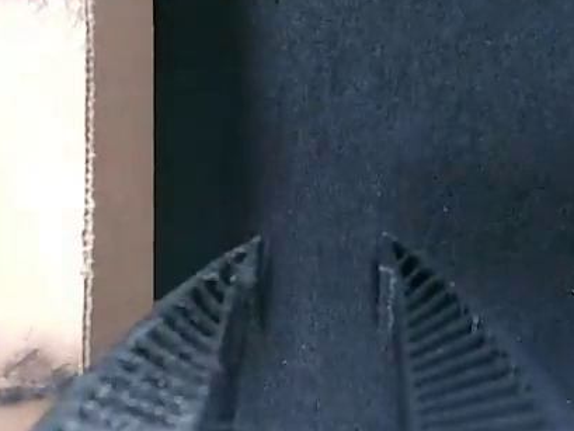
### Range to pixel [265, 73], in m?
0.184 meters

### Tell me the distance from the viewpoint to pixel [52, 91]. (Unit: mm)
190 millimeters

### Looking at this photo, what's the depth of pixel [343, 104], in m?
0.181 meters

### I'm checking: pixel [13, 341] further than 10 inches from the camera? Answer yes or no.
No

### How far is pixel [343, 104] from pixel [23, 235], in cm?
9.9 centimeters

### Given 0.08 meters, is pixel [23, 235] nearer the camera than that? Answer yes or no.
No

